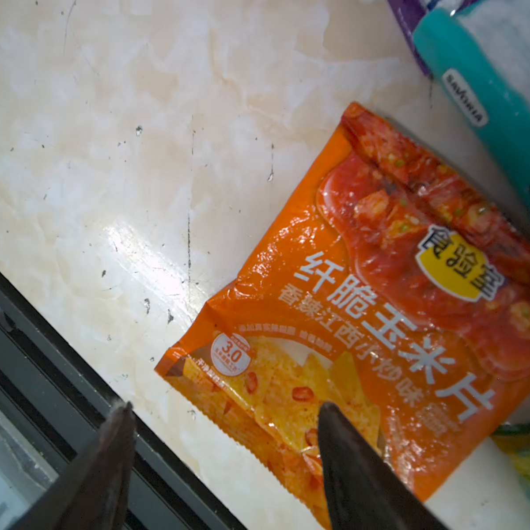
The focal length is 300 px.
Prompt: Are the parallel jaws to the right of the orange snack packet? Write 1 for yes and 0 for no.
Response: 0

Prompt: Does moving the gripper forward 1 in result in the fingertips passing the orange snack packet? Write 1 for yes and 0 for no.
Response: 0

